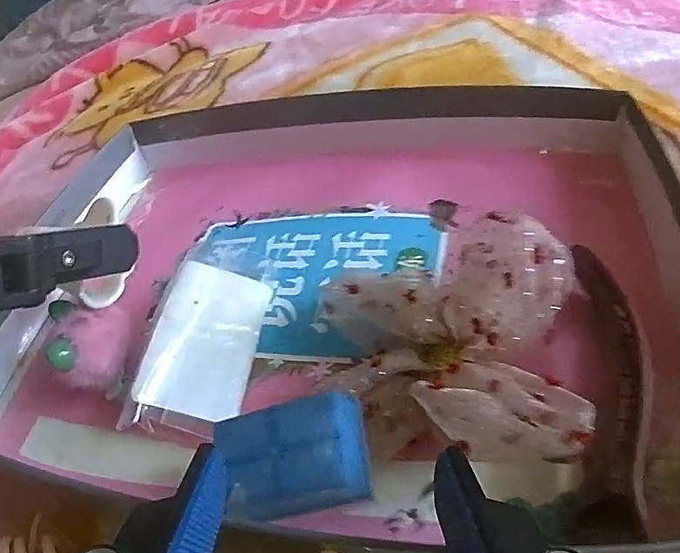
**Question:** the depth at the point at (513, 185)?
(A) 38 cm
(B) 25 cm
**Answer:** B

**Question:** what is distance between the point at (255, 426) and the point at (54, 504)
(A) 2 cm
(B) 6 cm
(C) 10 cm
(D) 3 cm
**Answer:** C

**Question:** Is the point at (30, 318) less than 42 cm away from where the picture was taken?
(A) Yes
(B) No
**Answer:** A

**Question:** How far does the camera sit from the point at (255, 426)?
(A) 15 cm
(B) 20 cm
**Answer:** A

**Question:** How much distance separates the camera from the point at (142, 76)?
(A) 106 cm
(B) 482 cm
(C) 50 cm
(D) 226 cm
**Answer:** C

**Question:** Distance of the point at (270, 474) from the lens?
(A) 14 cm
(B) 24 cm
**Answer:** A

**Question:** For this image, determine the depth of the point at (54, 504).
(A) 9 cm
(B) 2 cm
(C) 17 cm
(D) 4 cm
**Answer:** C

